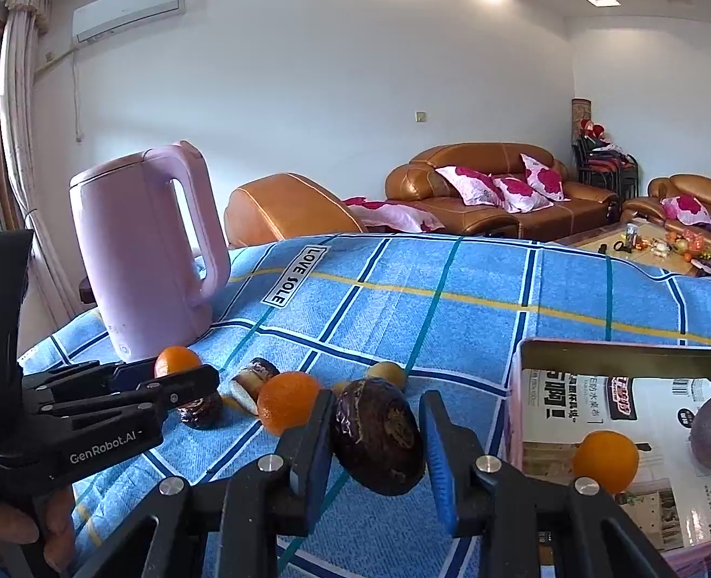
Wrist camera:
1. the depth at the surface at column 463, row 461?
The surface at column 463, row 461 sits about 2.9 inches away.
2. What distance is there between the surface at column 574, row 97 and the surface at column 345, row 441?
Roughly 187.7 inches.
3. From where this photo was taken, how far away is the surface at column 574, row 97?
Its depth is about 120.5 inches.
4. The surface at column 399, row 458 is how far from the camera?
It's 3.7 inches away.
5. What depth would a depth sensor at the camera report for the surface at column 586, row 460?
Around 4.9 inches.
6. which one closer to camera, the surface at column 413, row 342 or the surface at column 345, row 441?
The surface at column 345, row 441 is in front.
